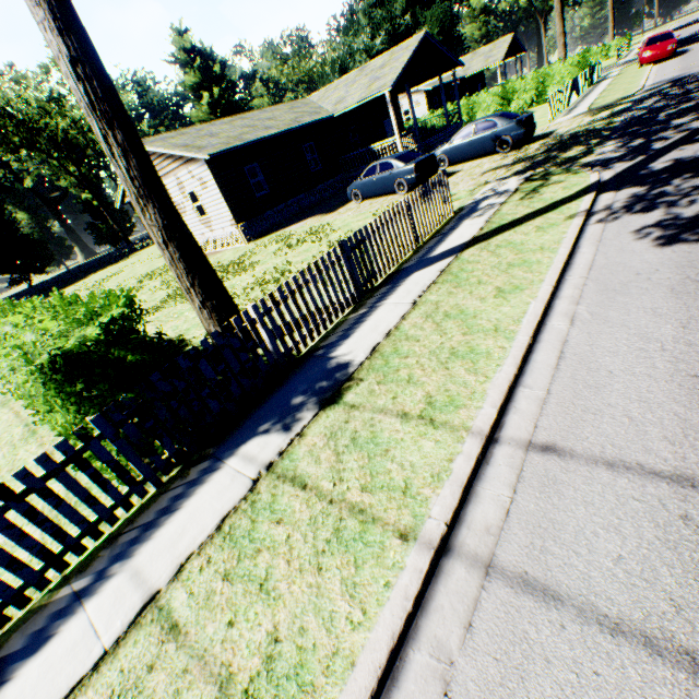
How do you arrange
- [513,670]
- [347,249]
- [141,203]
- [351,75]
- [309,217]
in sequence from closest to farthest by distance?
[513,670]
[141,203]
[347,249]
[309,217]
[351,75]

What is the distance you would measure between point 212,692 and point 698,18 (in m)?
97.0

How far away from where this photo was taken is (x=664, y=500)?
2.54 metres

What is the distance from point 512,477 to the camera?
10.1ft

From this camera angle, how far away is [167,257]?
624cm

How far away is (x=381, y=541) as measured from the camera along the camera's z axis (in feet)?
9.48

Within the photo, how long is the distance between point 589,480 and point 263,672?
9.27ft

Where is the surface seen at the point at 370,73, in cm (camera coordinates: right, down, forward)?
(138, -1793, 2272)

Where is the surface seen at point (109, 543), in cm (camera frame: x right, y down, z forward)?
(-269, 218, 393)

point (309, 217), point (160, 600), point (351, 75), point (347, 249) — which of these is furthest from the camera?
point (351, 75)

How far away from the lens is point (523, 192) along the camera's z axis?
9602 millimetres

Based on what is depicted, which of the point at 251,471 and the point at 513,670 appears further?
the point at 251,471

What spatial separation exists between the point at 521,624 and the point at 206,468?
367 cm

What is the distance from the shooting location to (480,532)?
2.80 m

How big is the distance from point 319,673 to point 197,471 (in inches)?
112

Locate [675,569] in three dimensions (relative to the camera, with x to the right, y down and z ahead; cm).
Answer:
(206, 139, 221)

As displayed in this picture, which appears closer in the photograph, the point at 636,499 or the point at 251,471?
the point at 636,499

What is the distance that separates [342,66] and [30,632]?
254 feet

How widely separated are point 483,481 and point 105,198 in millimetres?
84099

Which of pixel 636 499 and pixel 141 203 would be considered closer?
pixel 636 499

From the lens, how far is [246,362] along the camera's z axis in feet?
17.7

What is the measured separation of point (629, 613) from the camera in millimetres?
2117

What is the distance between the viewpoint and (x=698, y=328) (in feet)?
12.3
